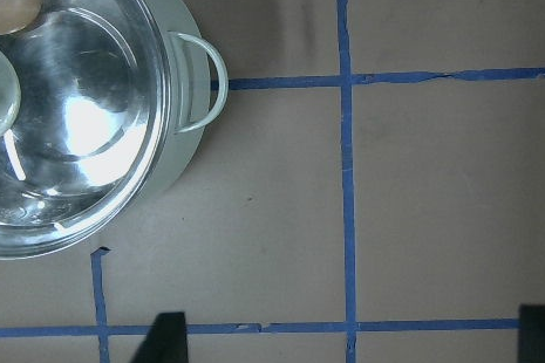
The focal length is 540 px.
Query: How far away from the fingertips is the tan egg at (7, 12)?
A: 84 mm B: 183 mm C: 398 mm
Result: C
